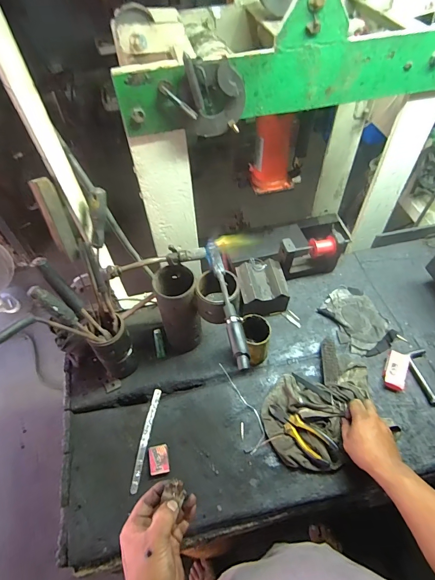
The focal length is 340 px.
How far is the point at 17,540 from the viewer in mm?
1370

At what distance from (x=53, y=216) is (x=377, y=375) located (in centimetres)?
77.7

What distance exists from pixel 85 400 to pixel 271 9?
3.136 feet

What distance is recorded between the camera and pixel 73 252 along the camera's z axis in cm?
61.9

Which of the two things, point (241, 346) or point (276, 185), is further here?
point (276, 185)

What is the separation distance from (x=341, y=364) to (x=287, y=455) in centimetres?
24.3

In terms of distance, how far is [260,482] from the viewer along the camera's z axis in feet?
2.234

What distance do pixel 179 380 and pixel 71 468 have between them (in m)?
0.286

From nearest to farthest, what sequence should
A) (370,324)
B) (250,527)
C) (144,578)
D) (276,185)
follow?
(144,578), (250,527), (370,324), (276,185)

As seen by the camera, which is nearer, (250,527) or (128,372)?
(250,527)

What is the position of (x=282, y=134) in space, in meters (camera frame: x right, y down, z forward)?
(0.182, -0.432, 0.933)

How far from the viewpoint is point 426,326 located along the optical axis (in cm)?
87.8

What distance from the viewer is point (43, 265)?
596 mm

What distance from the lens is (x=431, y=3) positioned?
2.451ft

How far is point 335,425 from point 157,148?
713 millimetres

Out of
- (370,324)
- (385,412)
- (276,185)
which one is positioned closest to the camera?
(385,412)

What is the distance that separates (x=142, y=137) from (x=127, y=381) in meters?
0.562

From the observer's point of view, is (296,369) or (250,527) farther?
(296,369)

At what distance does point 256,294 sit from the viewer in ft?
2.781

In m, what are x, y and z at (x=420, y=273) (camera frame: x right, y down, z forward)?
(0.605, -0.051, 1.004)

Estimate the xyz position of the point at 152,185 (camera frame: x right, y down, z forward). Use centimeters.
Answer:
(-16.2, -26.2, 84.0)

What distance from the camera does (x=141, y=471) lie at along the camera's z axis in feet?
2.305

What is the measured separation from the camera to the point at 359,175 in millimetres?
1556
